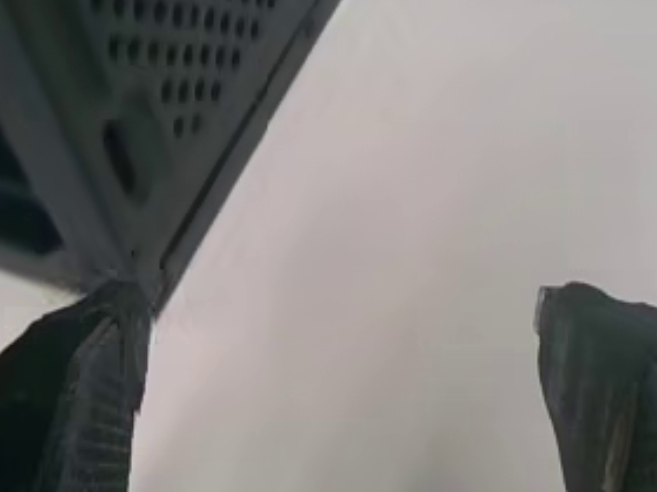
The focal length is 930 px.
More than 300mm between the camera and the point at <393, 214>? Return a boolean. false
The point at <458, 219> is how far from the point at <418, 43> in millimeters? The distance from the point at <418, 43> to the point at <458, 219> is 61mm.
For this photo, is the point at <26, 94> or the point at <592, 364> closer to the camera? From the camera's viewpoint, the closer of the point at <26, 94> and the point at <592, 364> is the point at <592, 364>.
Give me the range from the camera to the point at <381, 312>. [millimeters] The point at <381, 312> sits 201mm from the camera.
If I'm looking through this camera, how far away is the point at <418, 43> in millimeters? The point at <418, 43> sits 251mm from the camera.
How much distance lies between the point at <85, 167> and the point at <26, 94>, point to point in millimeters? From the point at <85, 167> to the point at <26, 94> it is 21mm.
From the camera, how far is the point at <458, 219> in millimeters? From where the picture was taken, the point at <458, 219> is about 215mm away.
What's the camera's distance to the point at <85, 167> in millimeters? The point at <85, 167> sits 167mm from the camera.
